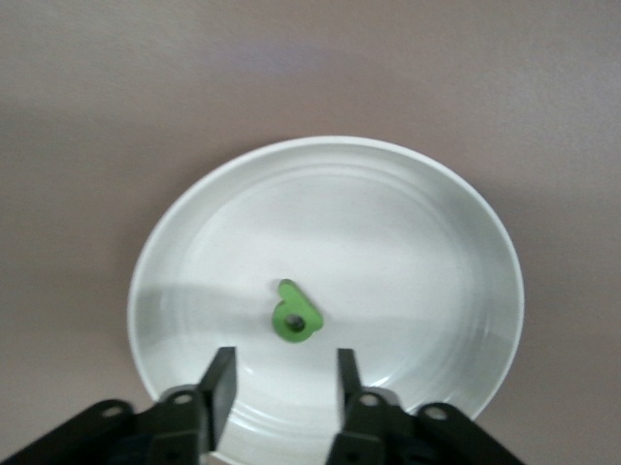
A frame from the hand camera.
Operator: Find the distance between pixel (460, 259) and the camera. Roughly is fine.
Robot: Close to 20 cm.
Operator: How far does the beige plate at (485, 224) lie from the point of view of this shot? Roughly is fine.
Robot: Somewhere near 18 cm.
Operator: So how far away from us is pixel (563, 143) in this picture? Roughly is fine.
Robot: Roughly 19 cm.
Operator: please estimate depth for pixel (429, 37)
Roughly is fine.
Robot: The depth is 17 cm.
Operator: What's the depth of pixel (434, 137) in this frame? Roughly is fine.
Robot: 19 cm, roughly.
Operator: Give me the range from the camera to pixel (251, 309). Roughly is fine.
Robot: Close to 21 cm.
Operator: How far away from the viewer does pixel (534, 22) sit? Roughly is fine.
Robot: About 17 cm from the camera.
